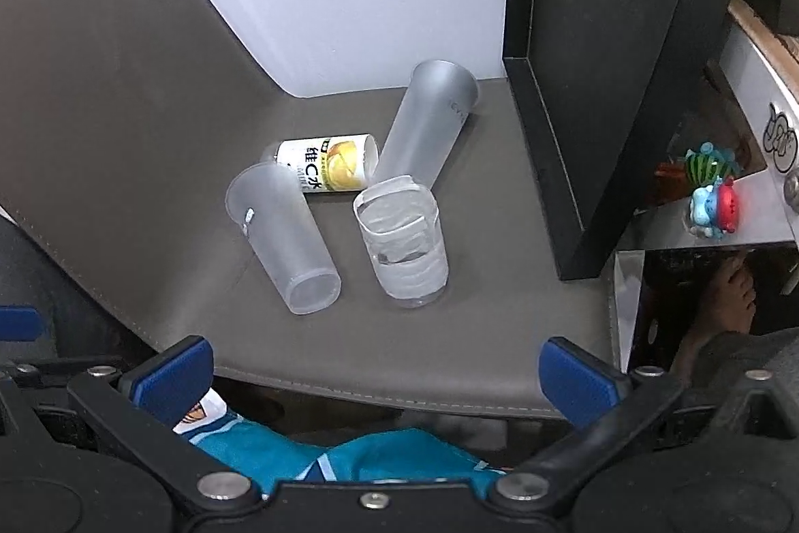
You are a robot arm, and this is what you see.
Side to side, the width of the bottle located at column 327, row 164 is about 2.4 inches.
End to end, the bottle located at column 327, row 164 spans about 3.7 inches.
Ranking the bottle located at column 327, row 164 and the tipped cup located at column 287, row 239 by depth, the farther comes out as the bottle.
